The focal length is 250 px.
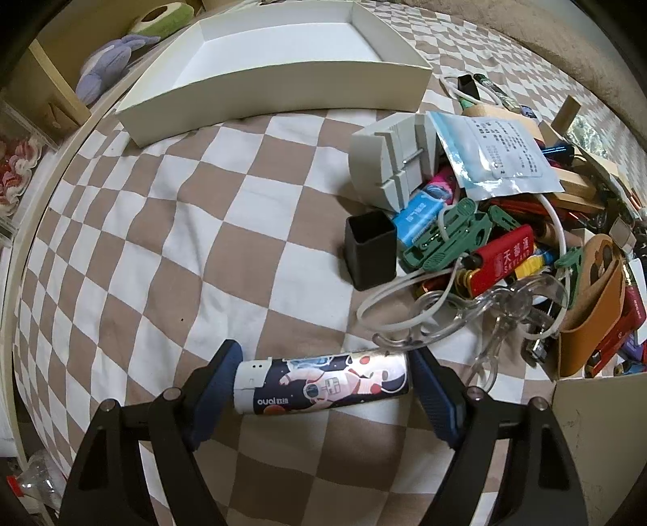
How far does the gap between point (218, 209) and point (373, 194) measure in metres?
0.094

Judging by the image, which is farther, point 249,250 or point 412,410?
point 249,250

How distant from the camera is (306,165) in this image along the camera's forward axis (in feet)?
0.505

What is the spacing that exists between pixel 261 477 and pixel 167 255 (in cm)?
14.0

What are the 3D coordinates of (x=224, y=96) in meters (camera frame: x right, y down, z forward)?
(-0.075, -0.140, 0.145)

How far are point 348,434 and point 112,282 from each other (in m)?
0.178

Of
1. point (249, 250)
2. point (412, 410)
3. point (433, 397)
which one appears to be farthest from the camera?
point (249, 250)

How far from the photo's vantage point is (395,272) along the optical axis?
13.0 cm

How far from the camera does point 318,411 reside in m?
0.103

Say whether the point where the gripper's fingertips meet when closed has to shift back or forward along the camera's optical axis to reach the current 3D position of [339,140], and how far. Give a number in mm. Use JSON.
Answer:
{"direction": "forward", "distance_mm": 32}

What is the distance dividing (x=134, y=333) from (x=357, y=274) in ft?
0.452

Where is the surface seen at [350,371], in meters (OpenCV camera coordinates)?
(0.013, 0.041, 0.102)

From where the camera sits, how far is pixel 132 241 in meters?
0.137

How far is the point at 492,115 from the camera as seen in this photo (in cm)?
13.1

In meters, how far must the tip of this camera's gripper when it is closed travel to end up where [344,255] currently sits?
0.048

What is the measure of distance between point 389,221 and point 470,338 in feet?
0.268

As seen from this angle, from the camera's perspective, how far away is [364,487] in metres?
0.095

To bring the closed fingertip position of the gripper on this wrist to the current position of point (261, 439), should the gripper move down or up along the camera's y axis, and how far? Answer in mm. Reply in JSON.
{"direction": "down", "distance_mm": 47}

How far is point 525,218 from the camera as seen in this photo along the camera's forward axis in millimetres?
126

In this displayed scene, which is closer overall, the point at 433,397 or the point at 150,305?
the point at 433,397

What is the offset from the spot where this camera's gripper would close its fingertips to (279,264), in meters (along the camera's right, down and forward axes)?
(-0.022, -0.042, 0.002)

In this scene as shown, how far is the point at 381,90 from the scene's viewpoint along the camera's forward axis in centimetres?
15.6

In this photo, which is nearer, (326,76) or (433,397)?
(433,397)

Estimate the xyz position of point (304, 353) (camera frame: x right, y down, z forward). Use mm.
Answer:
(-8, 37, 119)

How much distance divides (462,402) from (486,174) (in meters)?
0.131

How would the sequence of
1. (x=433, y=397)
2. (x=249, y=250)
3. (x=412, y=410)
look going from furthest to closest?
(x=249, y=250) → (x=412, y=410) → (x=433, y=397)

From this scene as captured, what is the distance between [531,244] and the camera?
0.116 meters
